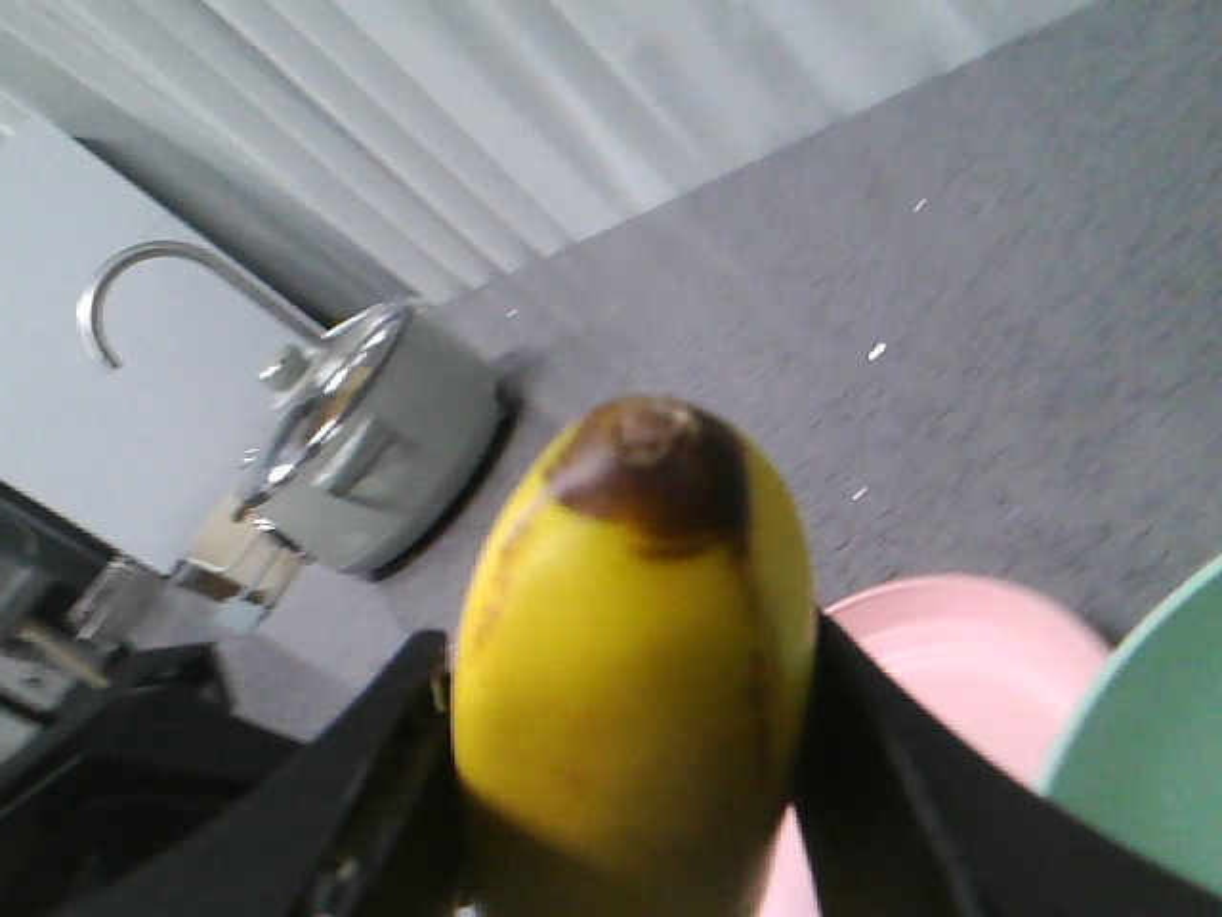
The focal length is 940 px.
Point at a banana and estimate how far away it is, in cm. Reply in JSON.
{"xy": [632, 633], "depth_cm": 8.2}
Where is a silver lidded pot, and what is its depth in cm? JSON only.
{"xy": [363, 449], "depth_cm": 78.5}
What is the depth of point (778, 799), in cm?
7.5
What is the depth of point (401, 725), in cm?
9.0
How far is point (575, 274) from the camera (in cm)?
103.6
